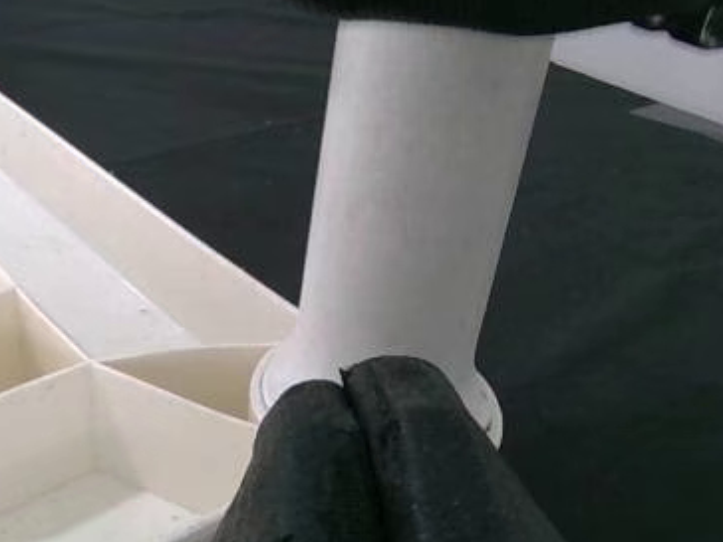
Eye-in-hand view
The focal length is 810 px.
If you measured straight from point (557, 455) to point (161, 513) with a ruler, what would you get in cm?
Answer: 12.3 centimeters
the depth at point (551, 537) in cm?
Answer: 6.9 centimeters
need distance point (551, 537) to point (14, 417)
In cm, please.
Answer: 13.3 centimeters
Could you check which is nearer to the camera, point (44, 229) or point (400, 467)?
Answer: point (400, 467)
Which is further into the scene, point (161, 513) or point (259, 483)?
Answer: point (161, 513)
